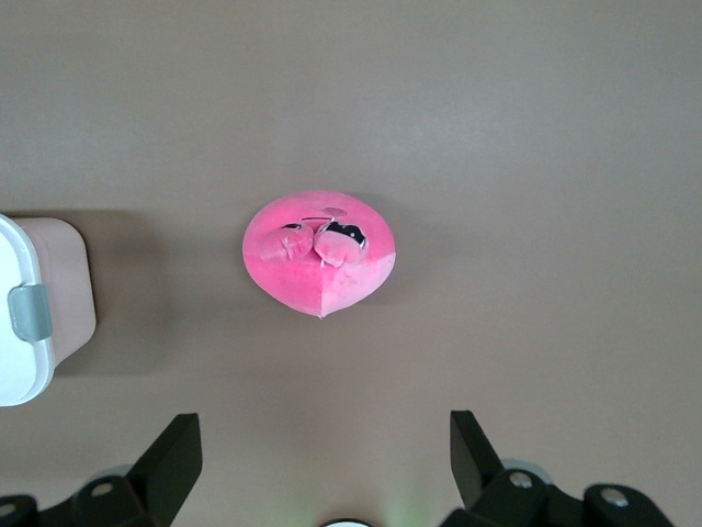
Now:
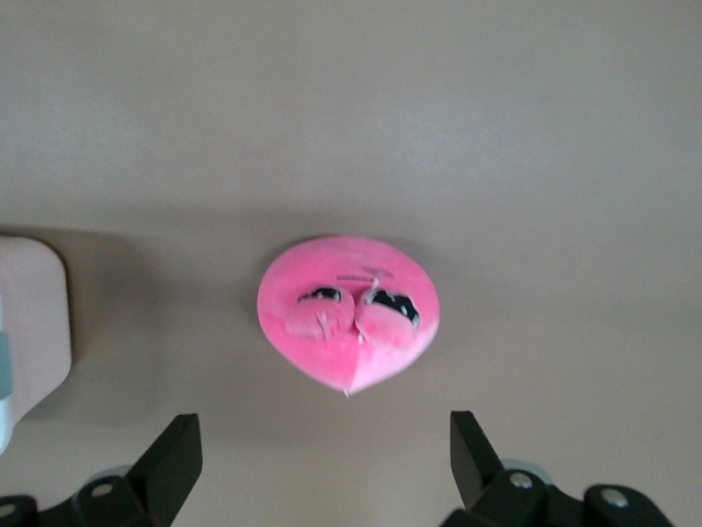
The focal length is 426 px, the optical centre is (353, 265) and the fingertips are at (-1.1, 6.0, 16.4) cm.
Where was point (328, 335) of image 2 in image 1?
[291, 256]
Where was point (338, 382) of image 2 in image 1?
[311, 307]
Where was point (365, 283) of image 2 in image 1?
[324, 221]
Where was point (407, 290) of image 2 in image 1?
[359, 224]
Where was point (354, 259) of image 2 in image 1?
[317, 204]
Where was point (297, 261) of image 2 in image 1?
[271, 211]
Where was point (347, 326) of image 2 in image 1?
[307, 249]
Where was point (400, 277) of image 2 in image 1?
[354, 215]
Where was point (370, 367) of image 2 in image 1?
[333, 287]
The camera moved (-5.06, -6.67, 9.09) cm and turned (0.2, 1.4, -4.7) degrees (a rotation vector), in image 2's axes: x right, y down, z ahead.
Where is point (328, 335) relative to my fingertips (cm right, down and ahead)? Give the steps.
Match in image 1: (291, 256)
Lens distortion: small
Corrected for the turn = (291, 256) rotated by (-0.2, -1.4, 4.7) degrees = (281, 252)
Parallax in y = 252 − 335 = -83 px
Pixels from centre = 252 − 265 = -13 px
Depth = (focal length × move down − pixels from centre × move ahead) ÷ parallax = (426 × (-6.67) − (-13) × 9.09) ÷ (-83) = (-2841.42 − (-118.17)) ÷ (-83) = -2723.25 ÷ (-83) = 32.8 cm
Right of the camera = (x − centre x) × depth ÷ focal length = (328 − 353) × 32.8 ÷ 426 = -1.9 cm
Down from the camera = (y − centre y) × depth ÷ focal length = (335 − 265) × 32.8 ÷ 426 = 5.4 cm
From the fingertips = (right, down, depth) − fingertips = (-1.9, 5.4, 32.8) − (-1.1, 6.0, 16.4) = (-0.8, -0.6, 16.4) cm
Between the fingers? no
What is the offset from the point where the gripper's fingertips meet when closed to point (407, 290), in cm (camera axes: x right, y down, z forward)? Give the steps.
Match in image 1: (359, 224)
Lens distortion: small
Corrected for the turn = (359, 224) rotated by (-0.2, -1.4, 4.7) degrees = (352, 226)
Parallax in y = 226 − 290 = -64 px
Pixels from centre = 226 − 265 = -39 px
Depth = (focal length × move down − pixels from centre × move ahead) ÷ parallax = (426 × (-6.67) − (-39) × 9.09) ÷ (-64) = (-2841.42 − (-354.51)) ÷ (-64) = -2486.91 ÷ (-64) = 38.9 cm
Right of the camera = (x − centre x) × depth ÷ focal length = (407 − 353) × 38.9 ÷ 426 = 4.9 cm
Down from the camera = (y − centre y) × depth ÷ focal length = (290 − 265) × 38.9 ÷ 426 = 2.3 cm
From the fingertips = (right, down, depth) − fingertips = (4.9, 2.3, 38.9) − (-1.1, 6.0, 16.4) = (6.0, -3.7, 22.5) cm
Between the fingers? no
